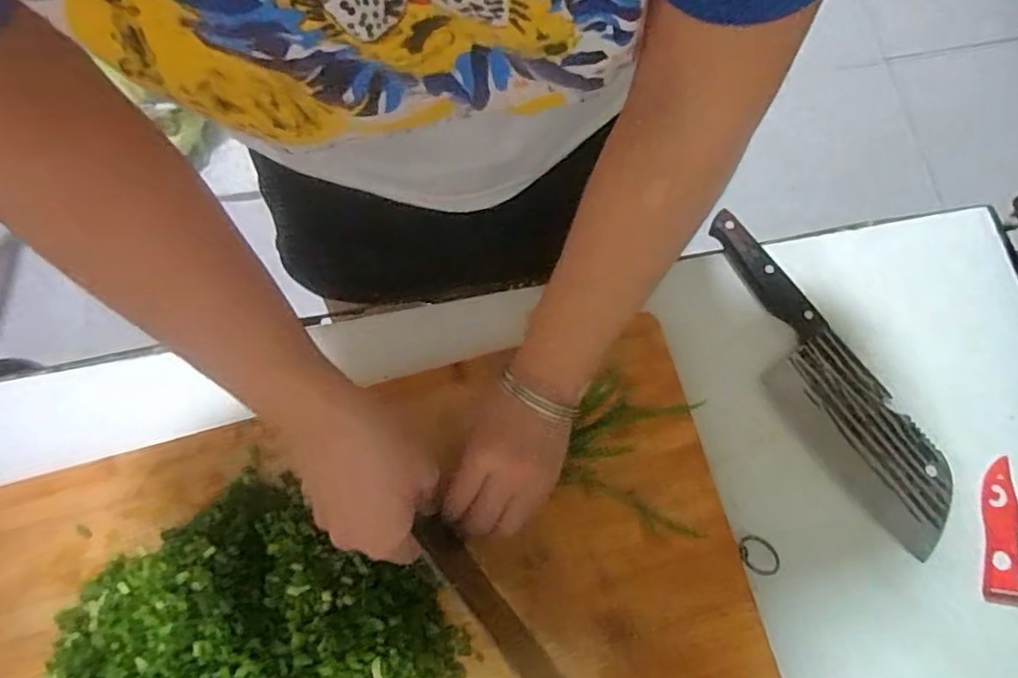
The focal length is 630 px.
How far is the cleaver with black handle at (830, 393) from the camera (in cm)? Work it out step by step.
Endpoints: (710, 231), (949, 508)
Physical span ≈ 28.9 cm
Span in pixels = √((949 − 710)² + (508 − 231)²) = 366 px
Distance from the camera = focal length × physical span / span in pixels = 630 × 28.9 / 366 = 49.7 cm
